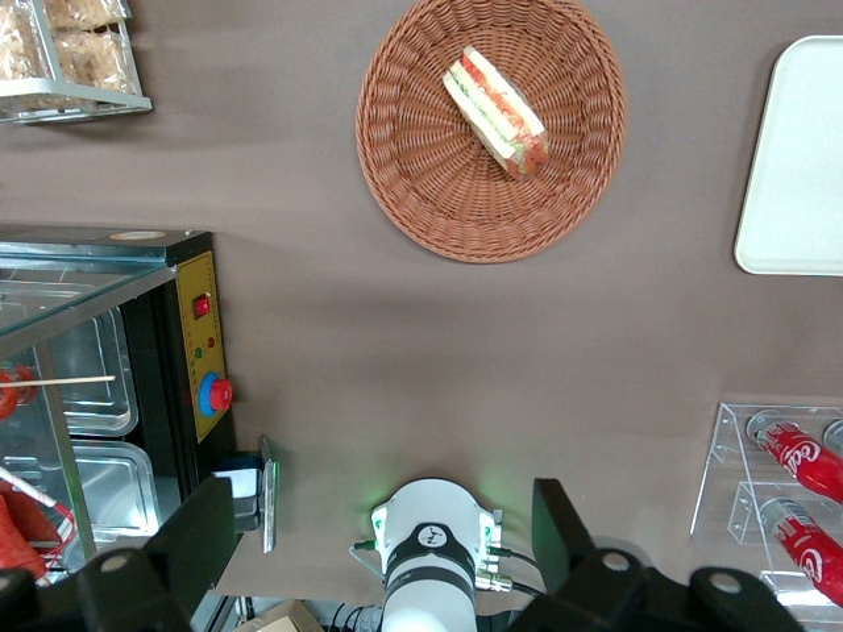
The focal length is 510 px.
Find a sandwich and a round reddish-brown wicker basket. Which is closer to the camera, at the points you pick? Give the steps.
Sandwich: at (497, 111), depth ≈ 50.6 cm
Round reddish-brown wicker basket: at (410, 173), depth ≈ 61.6 cm
Compare the depths: 50.6 < 61.6
Closer: sandwich
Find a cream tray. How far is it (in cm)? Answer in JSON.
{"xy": [804, 158], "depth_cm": 60.2}
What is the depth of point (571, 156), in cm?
60.1
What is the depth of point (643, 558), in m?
0.81
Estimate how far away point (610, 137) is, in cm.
56.0
